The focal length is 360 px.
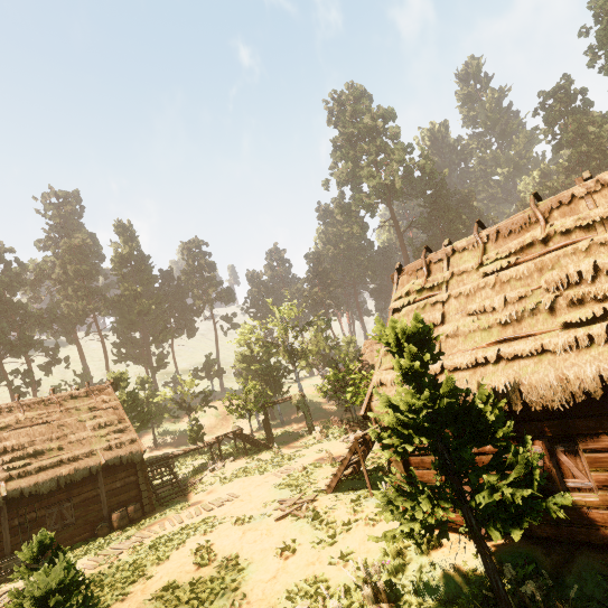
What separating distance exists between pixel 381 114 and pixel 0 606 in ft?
238

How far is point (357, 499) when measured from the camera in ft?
42.2

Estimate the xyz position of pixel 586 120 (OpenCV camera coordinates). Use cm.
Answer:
(4154, -2704, 5569)

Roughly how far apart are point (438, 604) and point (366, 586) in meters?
1.65

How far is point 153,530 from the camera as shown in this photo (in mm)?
15860

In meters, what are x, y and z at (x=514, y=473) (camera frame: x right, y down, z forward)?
(3.46, 2.80, 6.01)

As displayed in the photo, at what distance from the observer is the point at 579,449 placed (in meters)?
7.62

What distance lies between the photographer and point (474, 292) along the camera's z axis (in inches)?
419

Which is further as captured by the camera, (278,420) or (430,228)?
(430,228)

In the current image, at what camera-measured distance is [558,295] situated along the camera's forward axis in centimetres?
875

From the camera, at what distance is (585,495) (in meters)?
7.59

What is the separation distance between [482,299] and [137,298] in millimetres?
57080

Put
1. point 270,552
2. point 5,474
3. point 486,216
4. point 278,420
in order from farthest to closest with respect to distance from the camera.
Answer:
point 486,216, point 278,420, point 5,474, point 270,552

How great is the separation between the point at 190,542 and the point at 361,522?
269 inches

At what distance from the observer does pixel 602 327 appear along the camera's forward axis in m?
7.29

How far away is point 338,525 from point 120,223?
202ft

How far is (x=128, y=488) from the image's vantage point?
18.9 meters

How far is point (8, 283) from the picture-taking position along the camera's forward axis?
46977mm

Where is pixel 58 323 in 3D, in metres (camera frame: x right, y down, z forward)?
(-35.23, 2.78, 49.71)

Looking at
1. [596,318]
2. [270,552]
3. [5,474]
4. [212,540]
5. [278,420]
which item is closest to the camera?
[596,318]

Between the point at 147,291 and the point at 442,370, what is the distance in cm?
6208

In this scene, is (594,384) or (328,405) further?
(328,405)

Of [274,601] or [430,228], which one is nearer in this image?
[274,601]
